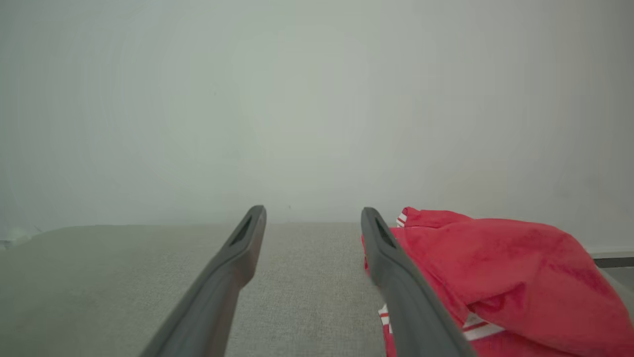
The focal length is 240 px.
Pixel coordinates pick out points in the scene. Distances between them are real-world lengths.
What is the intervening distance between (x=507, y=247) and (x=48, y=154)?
1.133 m

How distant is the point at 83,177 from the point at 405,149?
0.954 metres

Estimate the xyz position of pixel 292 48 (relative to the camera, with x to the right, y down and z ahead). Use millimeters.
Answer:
(-53, -298, 549)

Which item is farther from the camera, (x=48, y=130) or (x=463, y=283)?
(x=48, y=130)

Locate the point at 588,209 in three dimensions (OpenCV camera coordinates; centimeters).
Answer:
(72.9, 8.2, 61.3)

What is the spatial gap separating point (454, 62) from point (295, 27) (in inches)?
14.30

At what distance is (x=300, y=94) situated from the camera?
58.6 cm

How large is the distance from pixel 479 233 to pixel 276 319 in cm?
23.1

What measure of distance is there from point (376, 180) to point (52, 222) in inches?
43.72

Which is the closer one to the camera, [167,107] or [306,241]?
[306,241]

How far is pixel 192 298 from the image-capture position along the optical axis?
6.4cm

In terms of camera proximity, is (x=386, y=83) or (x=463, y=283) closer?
(x=463, y=283)

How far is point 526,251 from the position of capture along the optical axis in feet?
0.770

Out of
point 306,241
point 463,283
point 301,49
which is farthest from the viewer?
point 301,49

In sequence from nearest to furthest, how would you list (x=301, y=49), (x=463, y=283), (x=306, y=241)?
(x=463, y=283), (x=306, y=241), (x=301, y=49)

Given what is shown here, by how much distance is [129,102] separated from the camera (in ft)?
2.037

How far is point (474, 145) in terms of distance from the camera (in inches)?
23.33

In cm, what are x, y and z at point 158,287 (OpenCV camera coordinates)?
(-20.1, 13.8, 30.4)

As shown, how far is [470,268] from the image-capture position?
21.8 cm

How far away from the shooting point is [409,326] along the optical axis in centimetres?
6.1

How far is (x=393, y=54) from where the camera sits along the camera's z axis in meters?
0.538

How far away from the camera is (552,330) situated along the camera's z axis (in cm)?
17.2

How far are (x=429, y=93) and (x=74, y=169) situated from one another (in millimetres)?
1034
